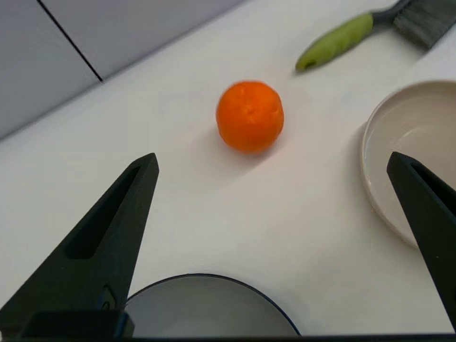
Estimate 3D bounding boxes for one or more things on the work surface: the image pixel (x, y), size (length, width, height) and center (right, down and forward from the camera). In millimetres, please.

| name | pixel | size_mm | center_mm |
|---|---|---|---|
| orange fruit | [250, 117] | [66, 66, 74] | [24, -49, 338] |

